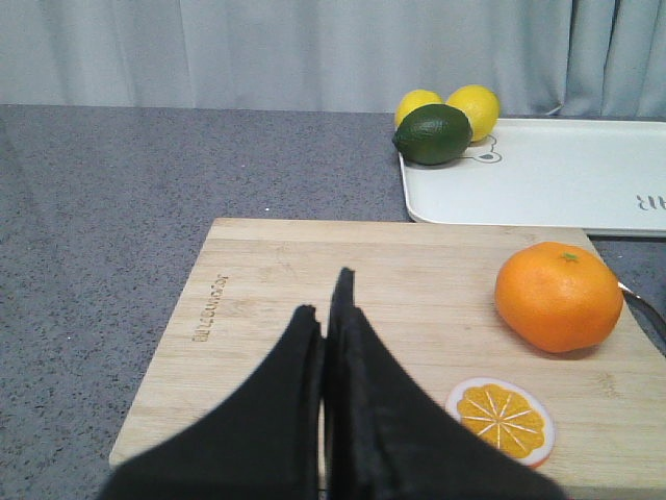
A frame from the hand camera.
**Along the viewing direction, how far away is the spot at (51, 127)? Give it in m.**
0.694 m.

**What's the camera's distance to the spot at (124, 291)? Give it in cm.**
40.6 cm.

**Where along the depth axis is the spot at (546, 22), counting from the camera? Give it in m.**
0.668 m.

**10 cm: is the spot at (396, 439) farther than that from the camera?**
Nope.

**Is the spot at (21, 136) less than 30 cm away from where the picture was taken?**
Nope.

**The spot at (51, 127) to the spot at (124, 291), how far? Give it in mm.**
404 mm.

